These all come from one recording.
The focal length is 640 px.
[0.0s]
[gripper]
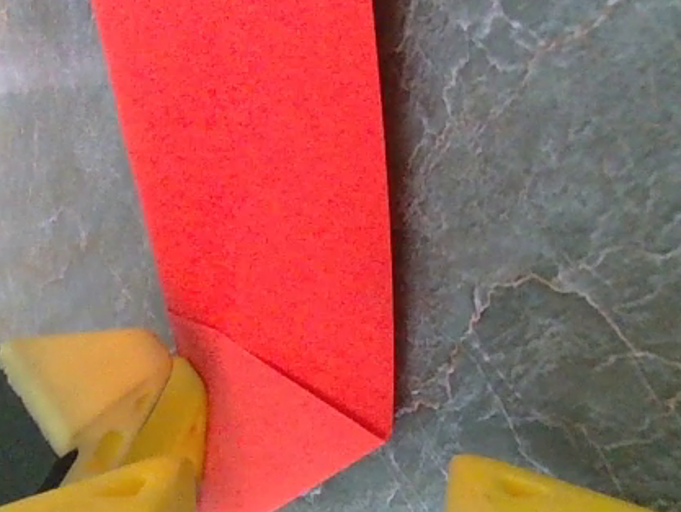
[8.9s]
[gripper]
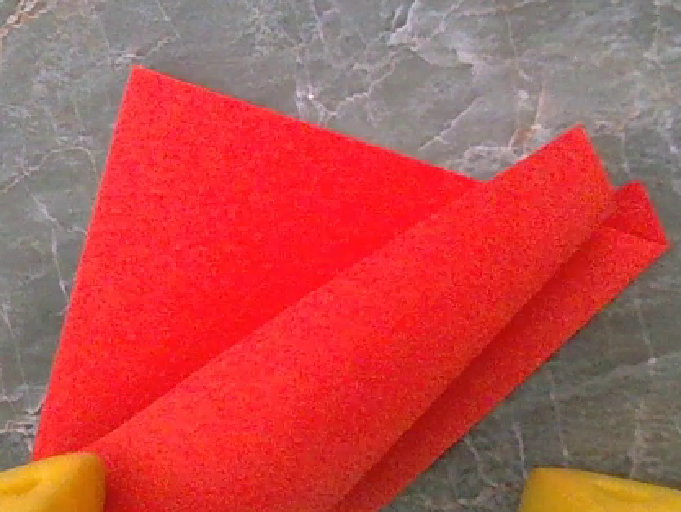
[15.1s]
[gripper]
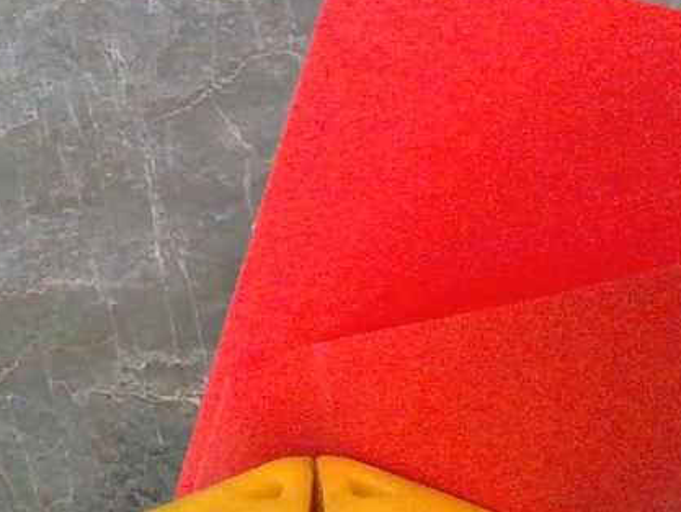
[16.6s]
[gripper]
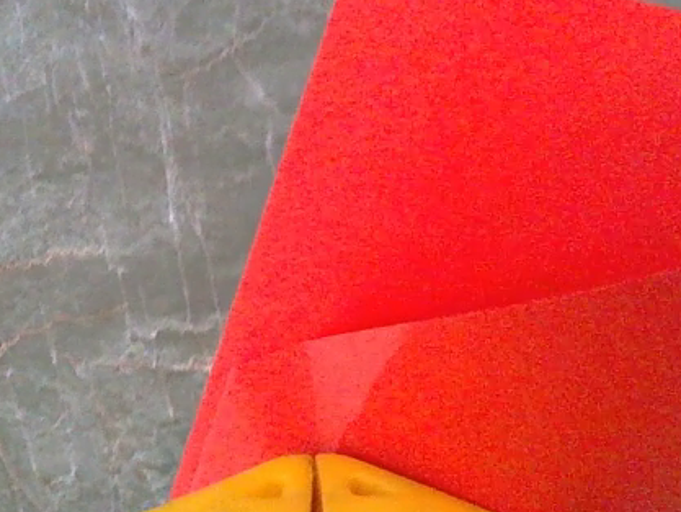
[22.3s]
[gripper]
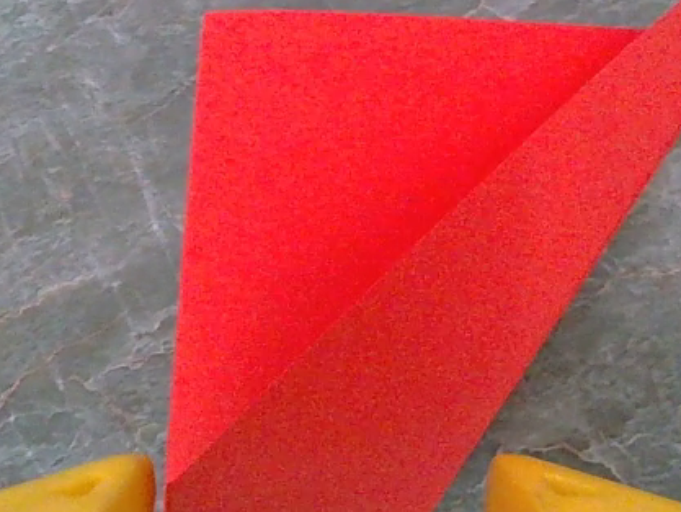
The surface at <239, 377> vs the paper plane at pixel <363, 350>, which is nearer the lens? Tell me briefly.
I'd say the paper plane at pixel <363, 350>.
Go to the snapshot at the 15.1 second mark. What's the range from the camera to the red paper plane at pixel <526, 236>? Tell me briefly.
Around 7.3 centimeters.
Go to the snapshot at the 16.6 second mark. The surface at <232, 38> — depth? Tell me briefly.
About 9.5 centimeters from the camera.
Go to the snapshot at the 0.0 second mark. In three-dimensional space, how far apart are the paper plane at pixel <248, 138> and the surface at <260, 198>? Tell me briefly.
Roughly 1.3 centimeters.
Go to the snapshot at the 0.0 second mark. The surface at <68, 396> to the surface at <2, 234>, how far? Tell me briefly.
It's about 25.0 centimeters.
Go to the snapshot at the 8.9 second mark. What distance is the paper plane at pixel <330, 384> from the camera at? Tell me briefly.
Somewhere near 8.3 centimeters.
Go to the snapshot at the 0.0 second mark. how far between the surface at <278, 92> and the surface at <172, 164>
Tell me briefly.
My estimate is 4.6 centimeters.
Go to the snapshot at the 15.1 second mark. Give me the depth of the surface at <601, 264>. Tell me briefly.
Depth: 6.9 centimeters.
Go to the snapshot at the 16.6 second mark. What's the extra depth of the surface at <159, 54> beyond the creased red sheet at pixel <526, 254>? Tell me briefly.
About 2.9 centimeters.
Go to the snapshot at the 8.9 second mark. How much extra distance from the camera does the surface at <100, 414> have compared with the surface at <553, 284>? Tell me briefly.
About 2.7 centimeters.
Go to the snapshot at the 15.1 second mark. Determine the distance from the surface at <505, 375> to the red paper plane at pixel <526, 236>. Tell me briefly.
Around 1.6 centimeters, point to point.
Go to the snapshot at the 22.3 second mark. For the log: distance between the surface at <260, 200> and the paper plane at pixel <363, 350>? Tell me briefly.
Looks like 4.0 centimeters.
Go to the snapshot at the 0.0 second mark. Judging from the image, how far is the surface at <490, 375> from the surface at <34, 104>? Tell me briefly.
Approximately 22.3 centimeters.
